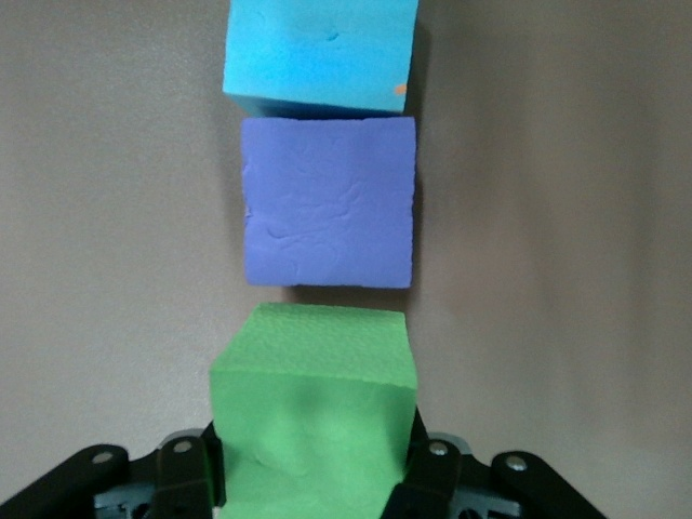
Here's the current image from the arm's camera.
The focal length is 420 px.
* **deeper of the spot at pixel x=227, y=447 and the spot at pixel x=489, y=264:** spot at pixel x=489, y=264
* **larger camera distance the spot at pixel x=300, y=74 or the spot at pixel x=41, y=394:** spot at pixel x=41, y=394
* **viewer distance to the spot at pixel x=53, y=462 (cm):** 21
